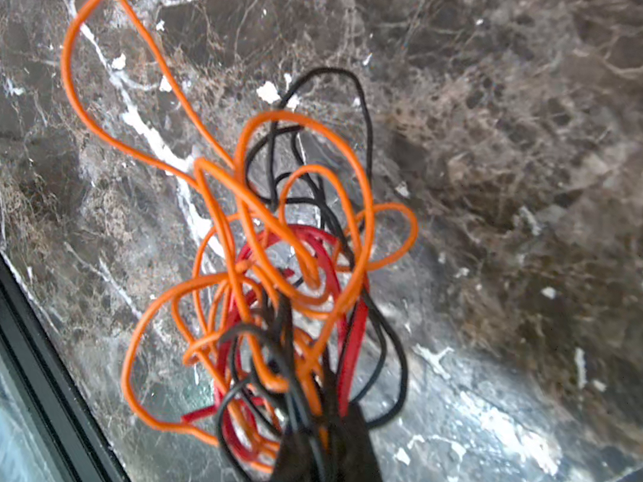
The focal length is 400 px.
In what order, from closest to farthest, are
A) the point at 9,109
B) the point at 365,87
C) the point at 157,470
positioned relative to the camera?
the point at 365,87 → the point at 157,470 → the point at 9,109

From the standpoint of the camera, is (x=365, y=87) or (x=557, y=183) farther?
(x=365, y=87)

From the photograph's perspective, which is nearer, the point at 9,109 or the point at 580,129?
the point at 580,129

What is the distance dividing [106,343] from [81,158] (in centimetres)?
10.2

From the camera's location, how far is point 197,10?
0.171 meters

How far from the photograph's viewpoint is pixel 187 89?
0.180 m

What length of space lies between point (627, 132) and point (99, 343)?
0.268 metres

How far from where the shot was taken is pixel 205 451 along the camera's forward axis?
0.203 m

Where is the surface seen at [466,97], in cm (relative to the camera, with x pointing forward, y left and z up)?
(11.8, -4.5, 4.2)

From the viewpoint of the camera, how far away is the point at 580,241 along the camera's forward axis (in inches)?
4.28

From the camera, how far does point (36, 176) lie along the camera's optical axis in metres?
0.261

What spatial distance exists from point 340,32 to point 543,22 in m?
0.065

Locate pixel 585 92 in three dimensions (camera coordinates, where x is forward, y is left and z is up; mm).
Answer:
(103, -72, 38)

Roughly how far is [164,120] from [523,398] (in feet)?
0.597

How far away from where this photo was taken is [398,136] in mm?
131

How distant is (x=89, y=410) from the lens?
0.852 ft

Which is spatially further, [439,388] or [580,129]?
[439,388]

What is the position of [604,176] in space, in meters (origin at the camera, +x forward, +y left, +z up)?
(0.103, -0.076, 0.016)

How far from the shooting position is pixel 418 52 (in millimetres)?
124

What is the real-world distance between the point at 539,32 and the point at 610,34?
1.7 cm

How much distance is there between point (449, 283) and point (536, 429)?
0.151 feet

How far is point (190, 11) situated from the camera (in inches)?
6.80

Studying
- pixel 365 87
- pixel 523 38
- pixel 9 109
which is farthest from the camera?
pixel 9 109
